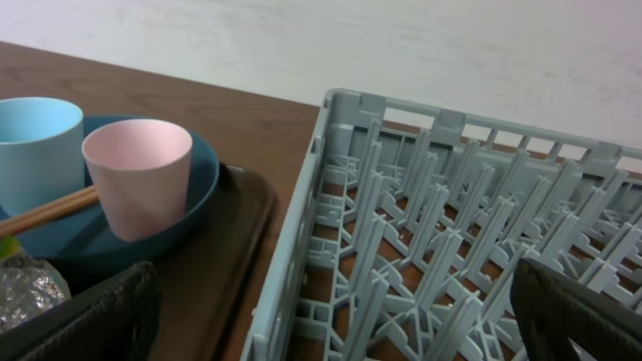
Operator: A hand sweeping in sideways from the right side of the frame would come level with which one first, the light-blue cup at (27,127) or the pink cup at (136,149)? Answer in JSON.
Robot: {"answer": "the pink cup"}
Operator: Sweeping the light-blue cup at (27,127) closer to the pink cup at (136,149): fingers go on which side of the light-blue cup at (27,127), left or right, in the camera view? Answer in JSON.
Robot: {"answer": "left"}
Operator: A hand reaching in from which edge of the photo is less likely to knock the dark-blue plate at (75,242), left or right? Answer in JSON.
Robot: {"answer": "right"}
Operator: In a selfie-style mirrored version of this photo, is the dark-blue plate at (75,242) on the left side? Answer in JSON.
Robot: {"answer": "no"}
